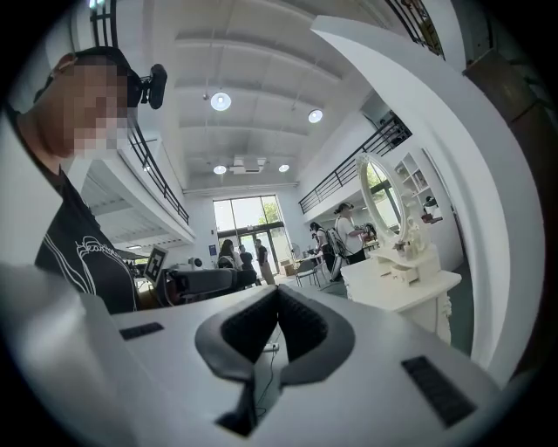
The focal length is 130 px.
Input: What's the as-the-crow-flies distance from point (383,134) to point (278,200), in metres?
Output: About 5.191 metres apart.
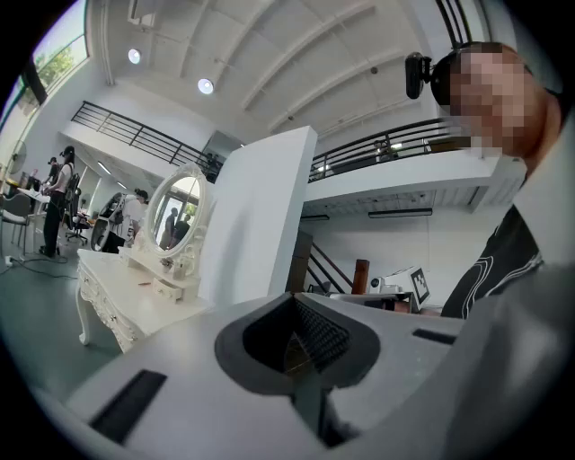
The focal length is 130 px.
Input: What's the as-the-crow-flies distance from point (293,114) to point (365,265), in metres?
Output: About 5.366 metres apart.
